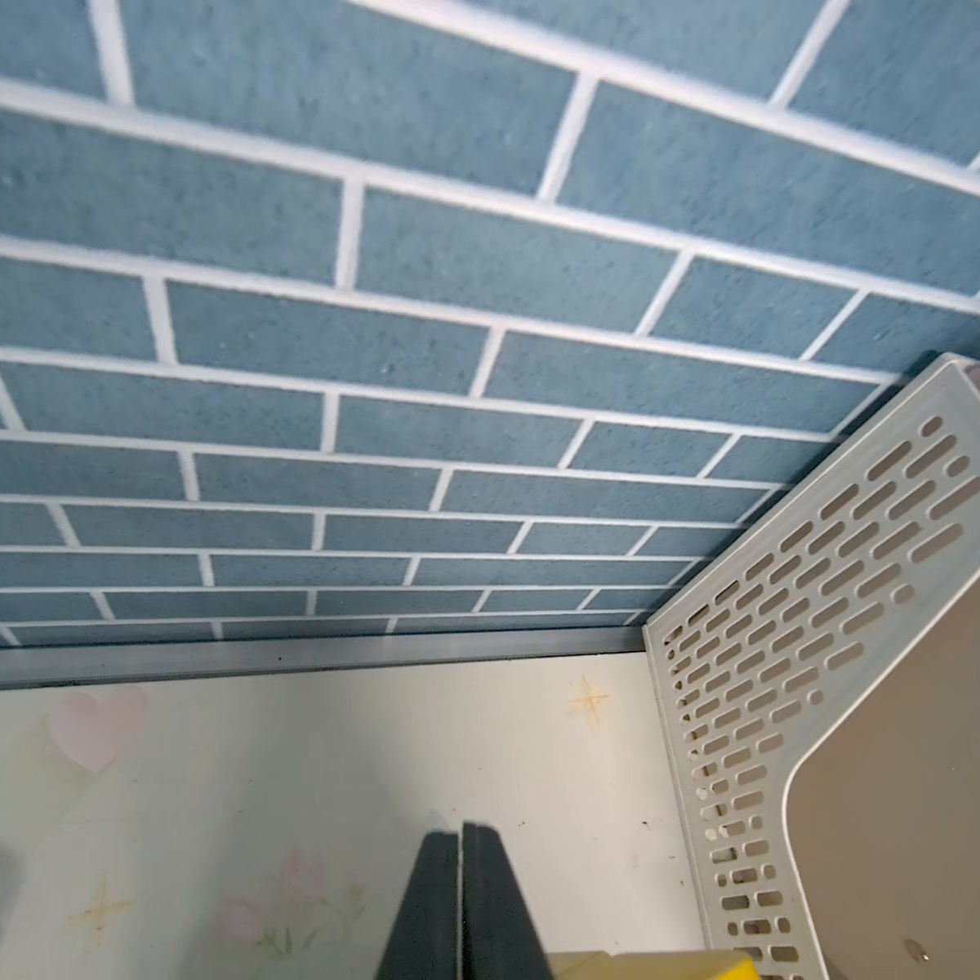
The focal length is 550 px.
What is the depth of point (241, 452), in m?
0.259
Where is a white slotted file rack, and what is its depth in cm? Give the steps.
Position in the image: (779, 638)
Opposite edges: (697, 888), (929, 366)
Apparent size = sqrt((929 - 697)**2 + (888 - 366)**2) = 571 px
Physical size ~ 32.5 cm
Distance from the camera = focal length * physical size / apparent size = 550 * 32.5 / 571 = 31.3 cm
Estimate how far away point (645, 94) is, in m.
0.168
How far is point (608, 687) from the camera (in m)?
0.434
